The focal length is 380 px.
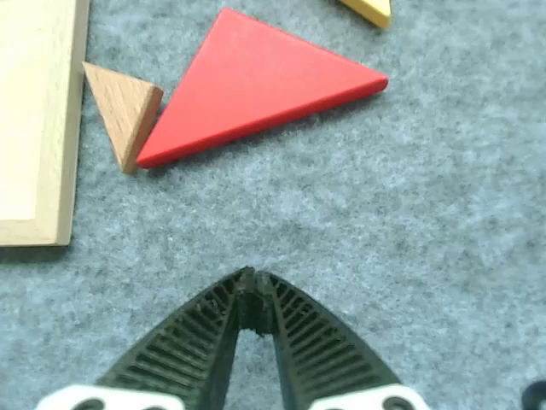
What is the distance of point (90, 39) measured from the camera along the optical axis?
15.9 cm

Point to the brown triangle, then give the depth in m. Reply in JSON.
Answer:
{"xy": [124, 107], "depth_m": 0.142}

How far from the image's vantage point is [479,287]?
0.128m

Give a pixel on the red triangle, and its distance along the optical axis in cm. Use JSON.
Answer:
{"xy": [252, 86], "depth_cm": 13.7}

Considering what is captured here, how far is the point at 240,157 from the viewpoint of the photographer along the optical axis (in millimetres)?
144

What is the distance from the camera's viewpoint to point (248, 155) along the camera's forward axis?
0.144 m

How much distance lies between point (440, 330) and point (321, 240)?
0.049 meters

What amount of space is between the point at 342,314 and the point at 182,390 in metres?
0.067

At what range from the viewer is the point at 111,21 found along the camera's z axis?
0.160 meters

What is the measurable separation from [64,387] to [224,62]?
130 mm

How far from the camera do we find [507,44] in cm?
14.0

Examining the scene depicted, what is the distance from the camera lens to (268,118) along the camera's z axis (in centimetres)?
13.5

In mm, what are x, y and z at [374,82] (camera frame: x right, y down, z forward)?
(32, -43, 134)

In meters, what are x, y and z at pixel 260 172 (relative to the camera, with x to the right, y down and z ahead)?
(-0.008, -0.012, 0.143)

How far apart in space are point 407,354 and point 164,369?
81 mm

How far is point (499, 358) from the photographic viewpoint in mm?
124
